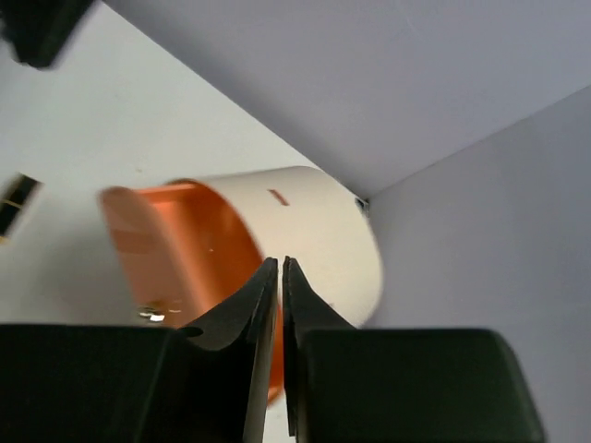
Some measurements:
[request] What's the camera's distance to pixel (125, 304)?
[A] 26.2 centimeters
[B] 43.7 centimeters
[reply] B
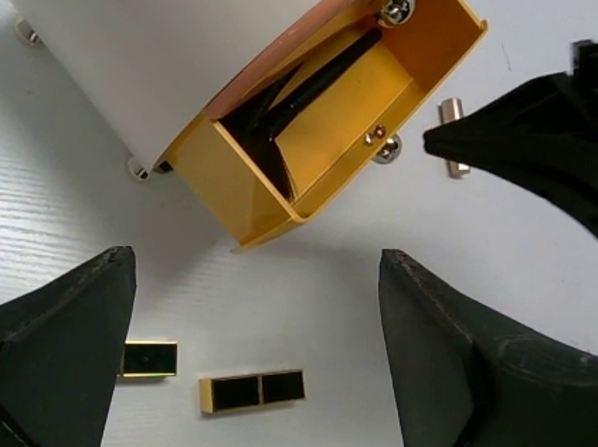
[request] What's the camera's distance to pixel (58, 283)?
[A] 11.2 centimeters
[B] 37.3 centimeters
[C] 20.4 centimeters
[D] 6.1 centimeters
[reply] A
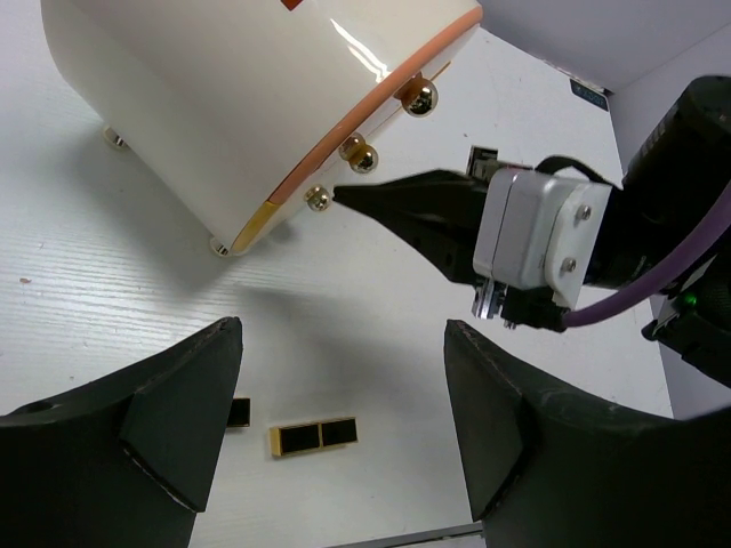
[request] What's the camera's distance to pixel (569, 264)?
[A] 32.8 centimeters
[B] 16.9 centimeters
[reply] B
